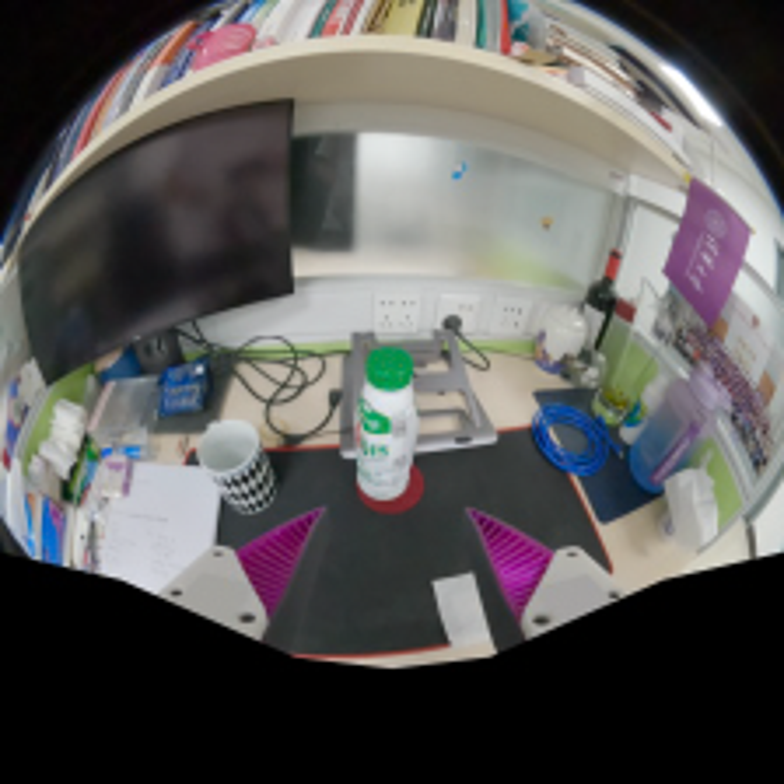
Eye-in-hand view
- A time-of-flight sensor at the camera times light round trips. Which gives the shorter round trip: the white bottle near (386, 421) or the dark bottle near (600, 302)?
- the white bottle
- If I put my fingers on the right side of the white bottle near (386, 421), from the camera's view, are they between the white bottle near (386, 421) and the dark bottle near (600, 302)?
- yes
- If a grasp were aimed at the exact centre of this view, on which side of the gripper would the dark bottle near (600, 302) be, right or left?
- right
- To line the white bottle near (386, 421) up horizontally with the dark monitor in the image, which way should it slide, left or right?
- left
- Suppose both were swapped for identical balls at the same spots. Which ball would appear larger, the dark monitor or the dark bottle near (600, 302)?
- the dark monitor
